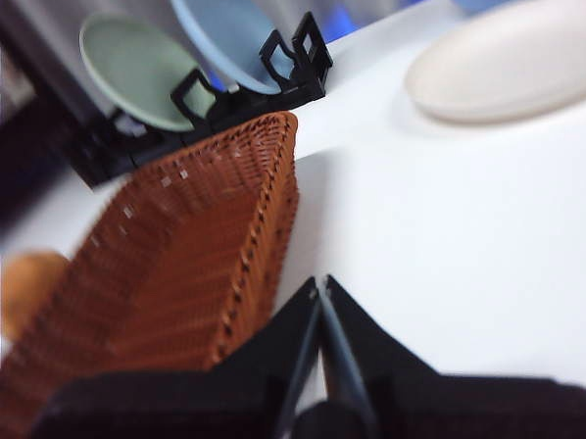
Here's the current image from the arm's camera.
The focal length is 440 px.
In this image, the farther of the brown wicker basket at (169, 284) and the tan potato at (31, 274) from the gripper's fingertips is the tan potato.
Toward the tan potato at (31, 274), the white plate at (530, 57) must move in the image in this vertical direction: down.
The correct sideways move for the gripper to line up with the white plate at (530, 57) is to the right.
